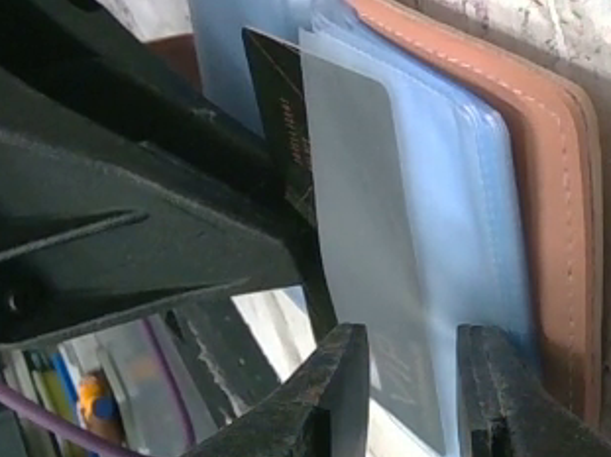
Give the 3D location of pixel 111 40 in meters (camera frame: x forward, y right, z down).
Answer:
(0.206, -0.043, -0.043)

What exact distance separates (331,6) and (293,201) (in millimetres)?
42

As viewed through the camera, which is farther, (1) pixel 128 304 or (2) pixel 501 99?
(1) pixel 128 304

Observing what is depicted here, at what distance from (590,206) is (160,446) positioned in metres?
0.711

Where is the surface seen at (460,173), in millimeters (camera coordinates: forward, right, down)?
(127, 24, -8)

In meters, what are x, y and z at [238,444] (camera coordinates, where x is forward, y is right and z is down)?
(0.093, -0.007, 0.023)

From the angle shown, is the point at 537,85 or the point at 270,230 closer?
the point at 537,85

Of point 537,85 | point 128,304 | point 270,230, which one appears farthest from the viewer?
point 128,304

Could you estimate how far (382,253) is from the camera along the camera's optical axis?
16.2 cm

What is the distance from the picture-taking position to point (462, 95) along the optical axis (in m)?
0.119

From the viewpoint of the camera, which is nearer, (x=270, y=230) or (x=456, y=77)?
(x=456, y=77)

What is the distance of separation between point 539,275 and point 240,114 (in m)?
0.111

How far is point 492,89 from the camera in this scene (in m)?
0.120

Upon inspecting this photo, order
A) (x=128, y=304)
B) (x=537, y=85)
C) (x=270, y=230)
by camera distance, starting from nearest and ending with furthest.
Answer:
(x=537, y=85) < (x=270, y=230) < (x=128, y=304)

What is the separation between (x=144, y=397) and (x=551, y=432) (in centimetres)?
69.0

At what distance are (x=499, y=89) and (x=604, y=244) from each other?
2.7cm

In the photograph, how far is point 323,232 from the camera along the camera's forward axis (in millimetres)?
177

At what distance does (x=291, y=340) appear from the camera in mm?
289

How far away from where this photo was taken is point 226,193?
0.601 feet

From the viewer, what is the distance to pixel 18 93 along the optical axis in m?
0.183

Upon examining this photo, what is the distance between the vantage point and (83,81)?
0.206 m

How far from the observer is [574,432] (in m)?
0.090
